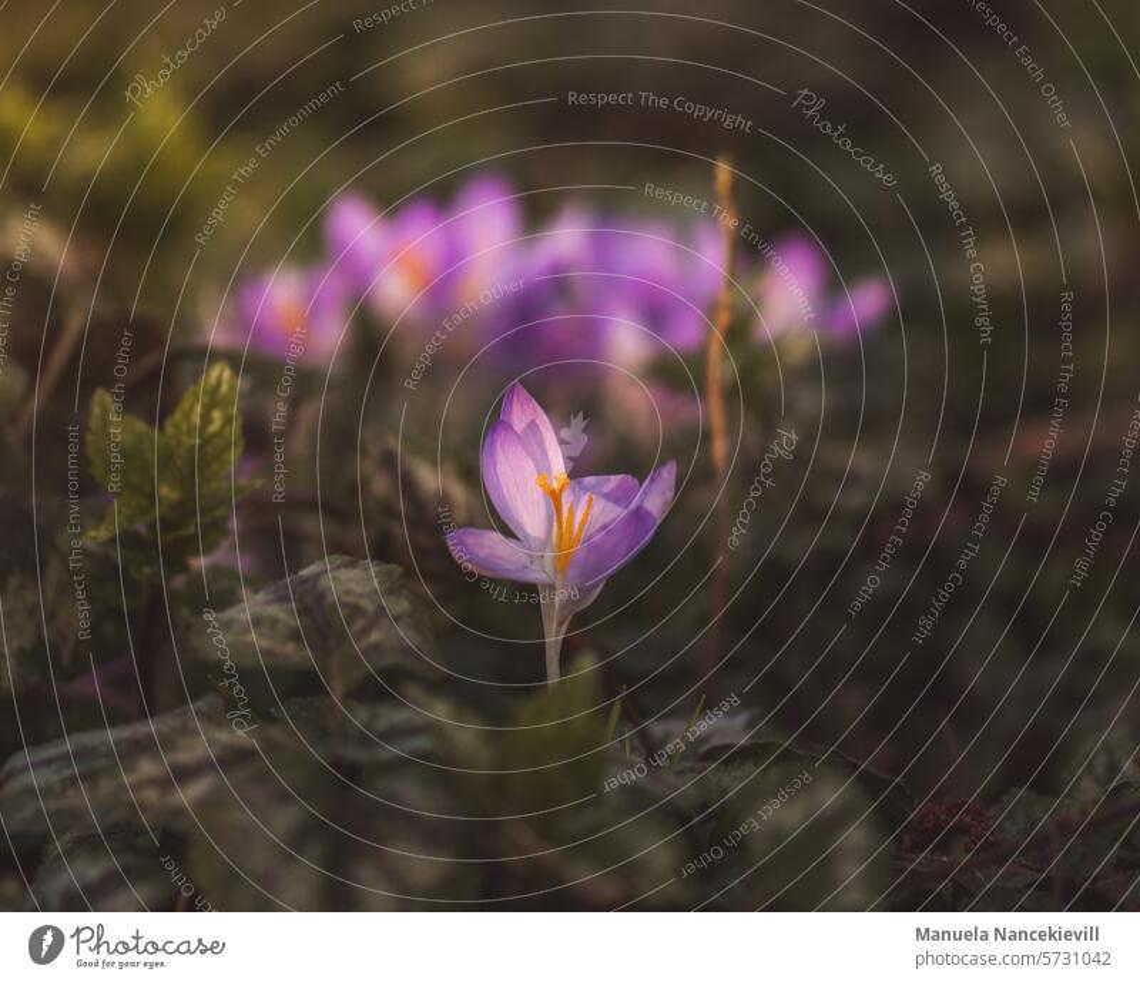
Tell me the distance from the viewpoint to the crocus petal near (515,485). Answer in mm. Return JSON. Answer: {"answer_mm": 402}
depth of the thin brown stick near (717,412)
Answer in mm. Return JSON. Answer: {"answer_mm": 448}
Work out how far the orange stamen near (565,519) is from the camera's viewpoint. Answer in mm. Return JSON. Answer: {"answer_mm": 402}
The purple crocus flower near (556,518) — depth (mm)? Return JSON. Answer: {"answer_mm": 400}
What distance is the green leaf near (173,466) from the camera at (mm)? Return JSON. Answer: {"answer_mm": 431}
